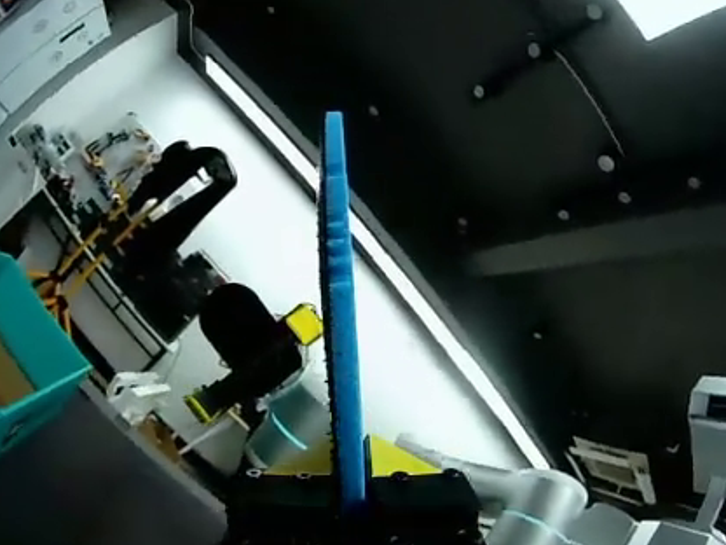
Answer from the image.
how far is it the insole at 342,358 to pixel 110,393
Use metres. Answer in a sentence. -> My estimate is 2.42 m.
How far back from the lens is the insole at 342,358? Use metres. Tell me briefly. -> Roughly 0.08 m.
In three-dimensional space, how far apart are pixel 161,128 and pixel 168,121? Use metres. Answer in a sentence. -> They're about 0.10 m apart.
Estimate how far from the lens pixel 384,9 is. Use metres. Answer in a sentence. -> It's 2.20 m away.
